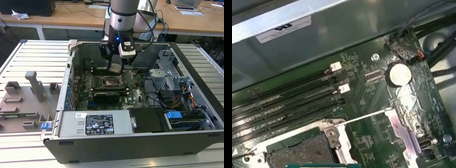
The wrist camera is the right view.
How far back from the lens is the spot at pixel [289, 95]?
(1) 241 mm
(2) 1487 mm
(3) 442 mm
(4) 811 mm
1

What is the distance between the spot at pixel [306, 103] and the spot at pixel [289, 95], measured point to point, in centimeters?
1.8 cm

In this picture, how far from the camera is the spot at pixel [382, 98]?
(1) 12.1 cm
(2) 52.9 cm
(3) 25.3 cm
3

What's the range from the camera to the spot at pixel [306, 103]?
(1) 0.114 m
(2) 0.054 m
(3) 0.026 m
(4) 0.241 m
4

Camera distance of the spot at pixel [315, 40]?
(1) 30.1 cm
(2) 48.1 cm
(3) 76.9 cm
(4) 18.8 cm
4

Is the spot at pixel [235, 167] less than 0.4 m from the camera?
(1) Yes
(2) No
1

